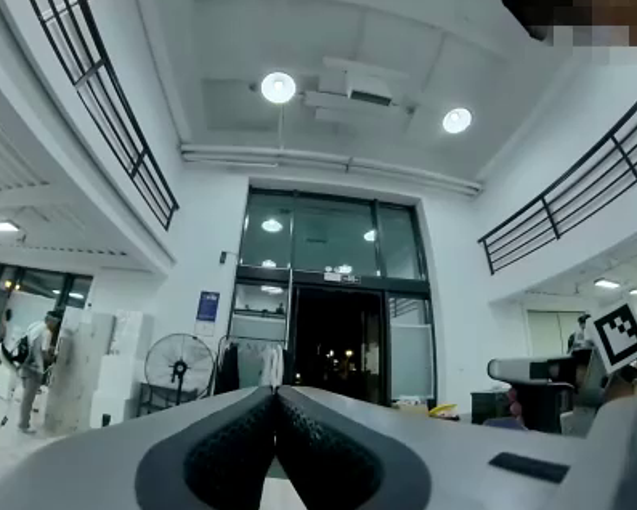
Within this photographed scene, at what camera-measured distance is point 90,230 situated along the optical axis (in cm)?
262.9

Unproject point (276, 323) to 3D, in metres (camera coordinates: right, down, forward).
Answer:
(-0.702, 1.183, 4.034)

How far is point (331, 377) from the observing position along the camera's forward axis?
429.8 cm

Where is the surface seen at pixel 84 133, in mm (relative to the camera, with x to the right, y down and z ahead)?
(-1892, -1086, 1348)

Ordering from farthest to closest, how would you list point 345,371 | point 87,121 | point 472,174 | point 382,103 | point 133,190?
point 472,174, point 345,371, point 382,103, point 133,190, point 87,121

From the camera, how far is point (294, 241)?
4.880 meters

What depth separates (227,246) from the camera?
407.6cm

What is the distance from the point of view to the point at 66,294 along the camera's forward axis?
3.284 meters

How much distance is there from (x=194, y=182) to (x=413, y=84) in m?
4.914

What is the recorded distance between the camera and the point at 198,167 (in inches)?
184.06

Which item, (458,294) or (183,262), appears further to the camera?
(458,294)

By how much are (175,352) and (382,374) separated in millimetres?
3364

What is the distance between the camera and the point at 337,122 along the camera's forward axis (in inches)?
202.77

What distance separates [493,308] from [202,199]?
647.3cm

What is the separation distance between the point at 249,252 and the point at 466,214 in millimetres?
5304

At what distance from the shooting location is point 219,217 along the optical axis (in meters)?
4.288

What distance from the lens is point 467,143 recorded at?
5.576 meters

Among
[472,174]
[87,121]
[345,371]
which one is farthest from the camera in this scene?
[472,174]

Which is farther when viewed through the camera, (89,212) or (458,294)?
(458,294)

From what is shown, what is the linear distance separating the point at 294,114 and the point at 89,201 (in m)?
4.411

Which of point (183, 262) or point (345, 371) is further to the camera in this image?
point (345, 371)

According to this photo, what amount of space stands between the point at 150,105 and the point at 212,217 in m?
2.228

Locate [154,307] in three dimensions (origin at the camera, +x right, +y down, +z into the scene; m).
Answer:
(-2.624, 0.835, 3.292)
